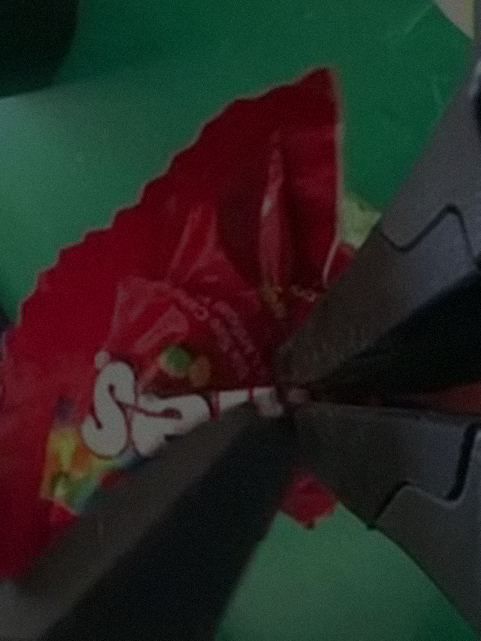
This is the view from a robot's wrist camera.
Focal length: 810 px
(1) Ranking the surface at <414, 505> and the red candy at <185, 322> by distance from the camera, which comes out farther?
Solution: red candy at <185, 322>
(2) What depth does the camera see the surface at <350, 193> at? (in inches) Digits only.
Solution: 16.5
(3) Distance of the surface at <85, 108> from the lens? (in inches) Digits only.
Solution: 20.2
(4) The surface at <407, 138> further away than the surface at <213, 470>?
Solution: yep
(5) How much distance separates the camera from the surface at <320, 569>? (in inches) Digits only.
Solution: 18.5
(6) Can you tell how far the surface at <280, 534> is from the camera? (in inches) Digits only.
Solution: 19.1
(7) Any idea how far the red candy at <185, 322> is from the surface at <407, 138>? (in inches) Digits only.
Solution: 12.3
